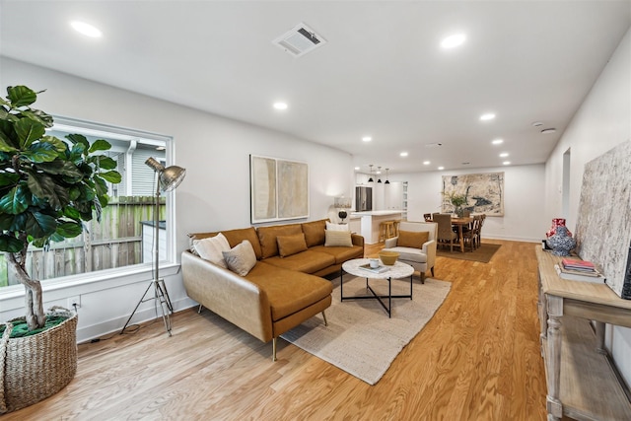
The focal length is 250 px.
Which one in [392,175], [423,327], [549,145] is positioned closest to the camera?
[423,327]

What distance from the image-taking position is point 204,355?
2.18 meters

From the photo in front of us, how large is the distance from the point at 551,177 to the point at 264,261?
653 centimetres

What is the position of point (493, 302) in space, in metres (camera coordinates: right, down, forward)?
(2.30, 1.19, 3.22)

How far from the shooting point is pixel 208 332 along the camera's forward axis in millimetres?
2545

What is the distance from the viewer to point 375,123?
12.3ft

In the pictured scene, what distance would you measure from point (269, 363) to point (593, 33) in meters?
3.39

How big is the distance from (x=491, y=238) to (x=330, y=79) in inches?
343

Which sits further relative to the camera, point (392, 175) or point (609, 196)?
point (392, 175)

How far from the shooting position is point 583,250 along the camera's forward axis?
2.08 metres

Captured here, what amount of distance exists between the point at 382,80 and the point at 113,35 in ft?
7.03

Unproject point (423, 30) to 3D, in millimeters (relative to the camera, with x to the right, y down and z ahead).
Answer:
(718, -1201, 1656)

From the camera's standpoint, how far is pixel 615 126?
1.81 metres

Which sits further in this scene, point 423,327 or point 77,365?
point 423,327

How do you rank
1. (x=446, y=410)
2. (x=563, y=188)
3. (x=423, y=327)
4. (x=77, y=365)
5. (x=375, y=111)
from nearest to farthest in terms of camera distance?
1. (x=446, y=410)
2. (x=77, y=365)
3. (x=423, y=327)
4. (x=375, y=111)
5. (x=563, y=188)

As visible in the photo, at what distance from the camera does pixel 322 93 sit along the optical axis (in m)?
2.70

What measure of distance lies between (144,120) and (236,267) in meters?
1.93

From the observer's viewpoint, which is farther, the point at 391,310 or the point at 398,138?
the point at 398,138

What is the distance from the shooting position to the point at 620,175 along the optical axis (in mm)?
1571

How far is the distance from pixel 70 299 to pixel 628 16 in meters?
4.76

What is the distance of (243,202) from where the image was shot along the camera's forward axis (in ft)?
12.3

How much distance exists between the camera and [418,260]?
3.83 m

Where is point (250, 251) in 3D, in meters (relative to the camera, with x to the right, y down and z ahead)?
(-0.80, 0.51, 3.08)
